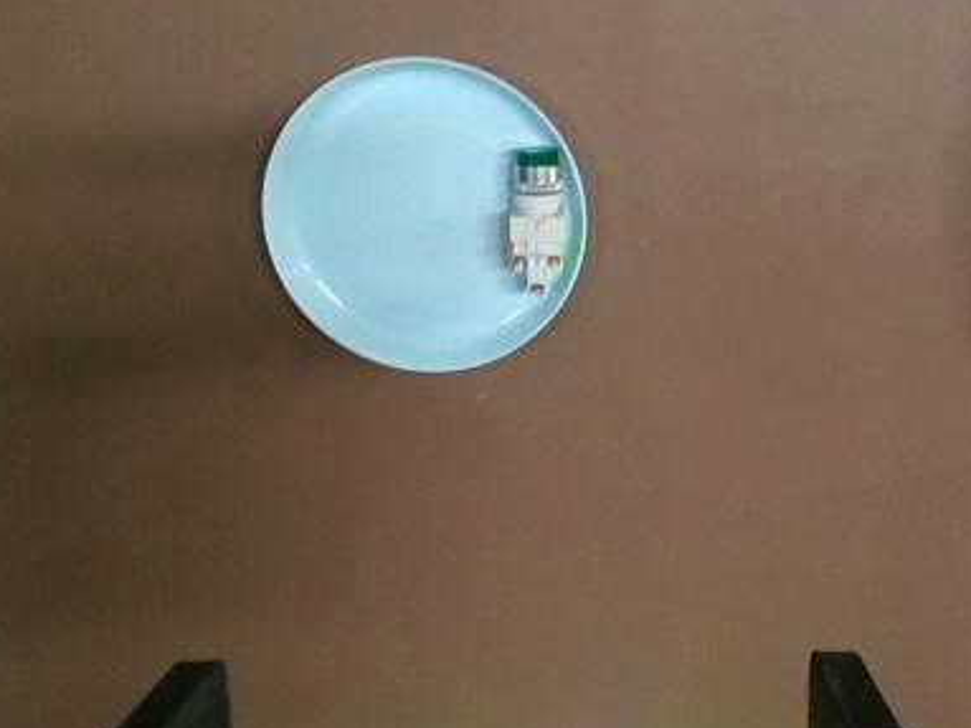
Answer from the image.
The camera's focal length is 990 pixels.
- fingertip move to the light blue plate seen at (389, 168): 4 inches to the left, 4 inches up, 16 inches forward.
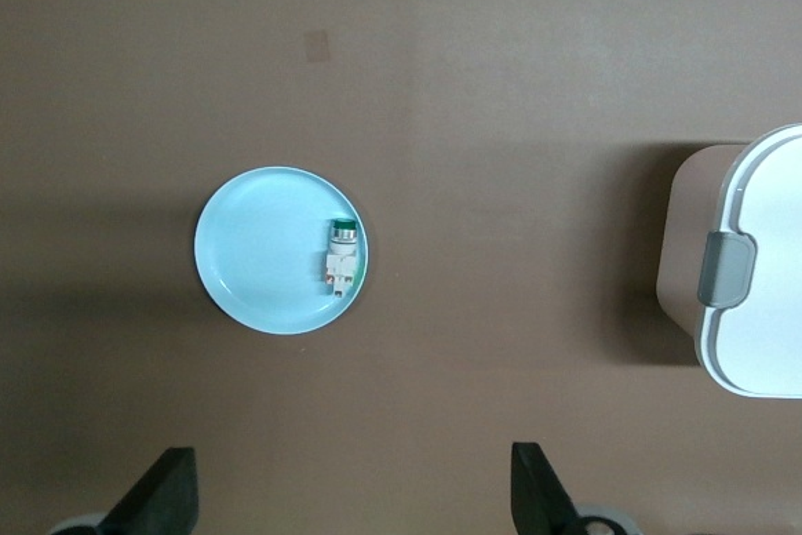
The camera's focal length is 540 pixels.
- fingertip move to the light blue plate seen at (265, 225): 5 inches to the left, 2 inches up, 16 inches forward.
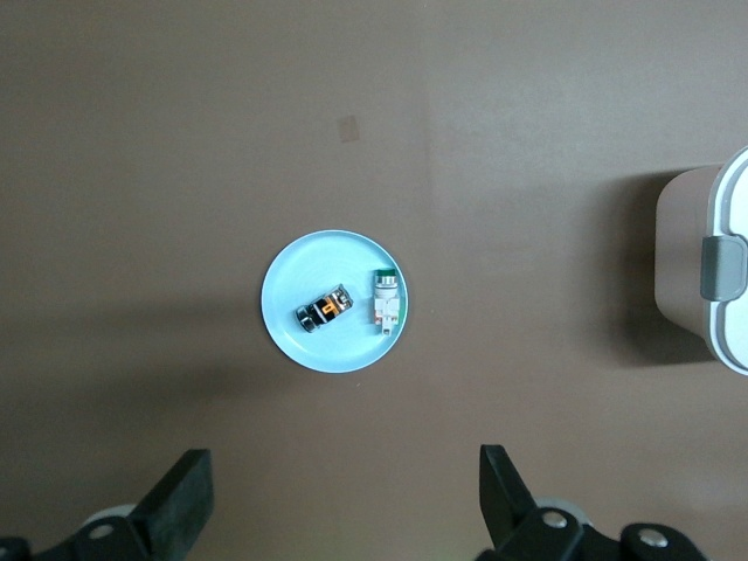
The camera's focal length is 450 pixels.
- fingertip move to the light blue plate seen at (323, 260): 2 inches to the left, 2 inches up, 17 inches forward.
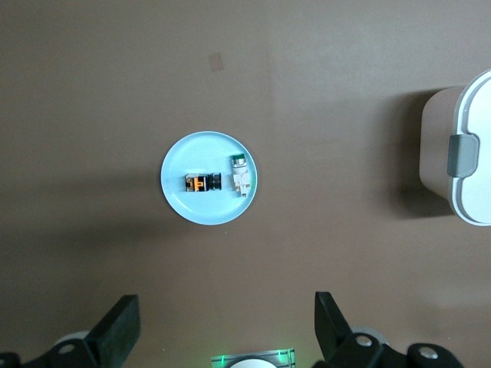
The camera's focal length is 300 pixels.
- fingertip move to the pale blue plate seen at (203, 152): 3 inches to the left, 4 inches up, 16 inches forward.
